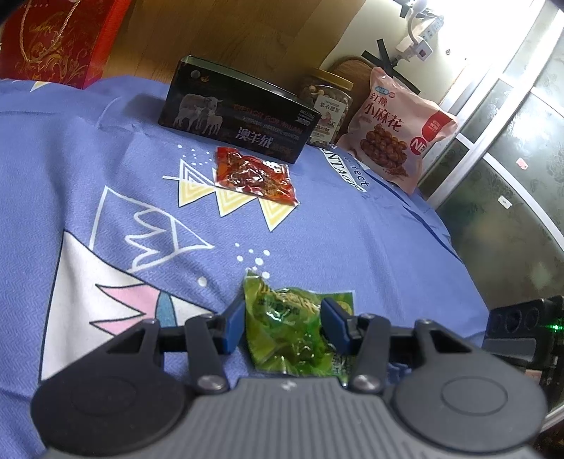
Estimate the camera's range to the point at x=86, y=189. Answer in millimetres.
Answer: It's roughly 145 millimetres from the lens.
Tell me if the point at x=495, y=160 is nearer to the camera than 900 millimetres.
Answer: yes
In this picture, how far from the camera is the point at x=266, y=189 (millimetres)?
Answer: That's 269 millimetres.
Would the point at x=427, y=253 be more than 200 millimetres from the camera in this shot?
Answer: yes
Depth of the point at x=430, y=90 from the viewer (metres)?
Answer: Its depth is about 0.580 metres.
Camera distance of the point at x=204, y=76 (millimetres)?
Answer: It's roughly 243 millimetres from the lens.
